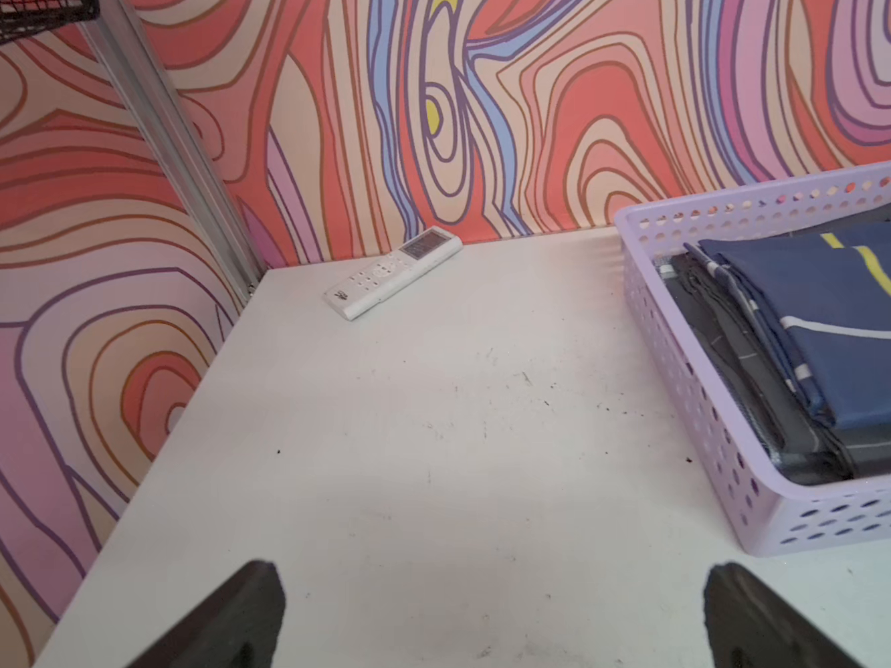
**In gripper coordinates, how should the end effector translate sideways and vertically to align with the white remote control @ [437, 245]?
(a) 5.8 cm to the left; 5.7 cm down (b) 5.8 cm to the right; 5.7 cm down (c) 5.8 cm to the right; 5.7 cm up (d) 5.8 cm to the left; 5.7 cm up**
a

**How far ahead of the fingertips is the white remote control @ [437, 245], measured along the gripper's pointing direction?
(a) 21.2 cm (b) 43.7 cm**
b

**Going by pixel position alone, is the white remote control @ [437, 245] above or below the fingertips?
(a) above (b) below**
a

